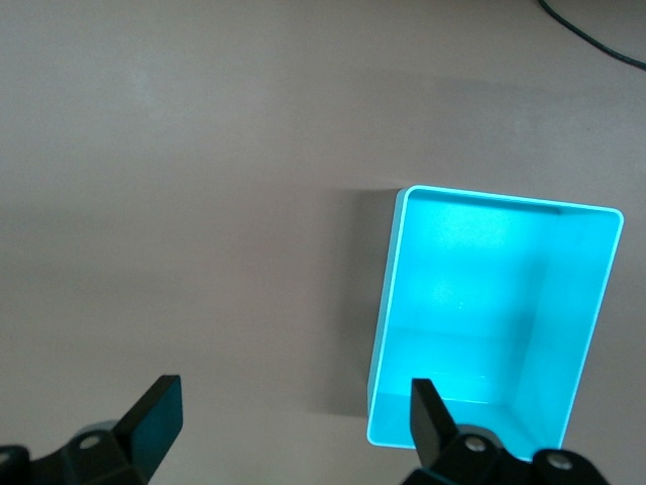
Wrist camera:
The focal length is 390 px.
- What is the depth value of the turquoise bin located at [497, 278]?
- It's about 512 millimetres away.
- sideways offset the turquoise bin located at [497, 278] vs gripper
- 240 millimetres to the right, roughly.
